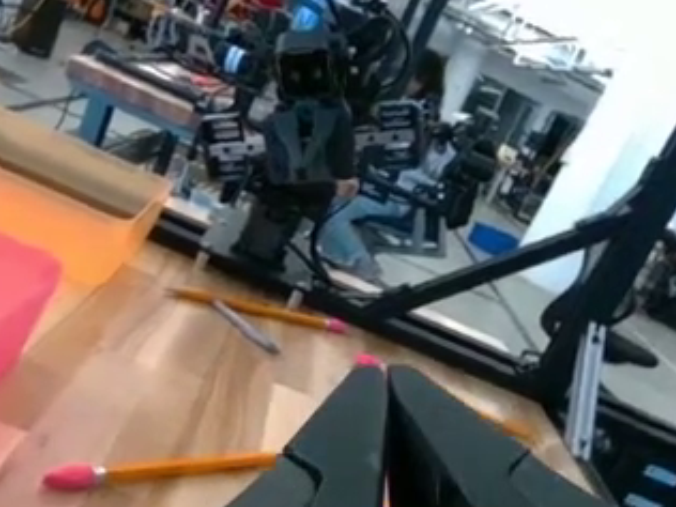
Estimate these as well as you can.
Between the surface at <50, 388> and the surface at <490, 433>, which is at greater depth?
=> surface at <50, 388>
how far away is the surface at <593, 189> from the surface at <490, 433>
[centimeters] Just the number.
=> 495.2
Please tell me the depth of the surface at <593, 189> as seen from the camera. [centimeters] Just the number.
=> 470.5
What's the length of the vector from the surface at <50, 388> to the surface at <409, 392> (centimeters)? Just the number.
=> 38.6
Estimate the camera's range to the surface at <503, 454>. [centimeters] Just the number.
=> 7.4
What is the distance between the surface at <82, 259> and the surface at <503, 454>, measured point to point (centimeters)? Just the number.
=> 54.5
Tell me how far into the scene the surface at <82, 259> sits, measured from the camera. [centimeters] Just the number.
=> 56.9
What is the distance between the camera and the surface at <93, 90> (centimeters)? Just the number.
=> 175.7
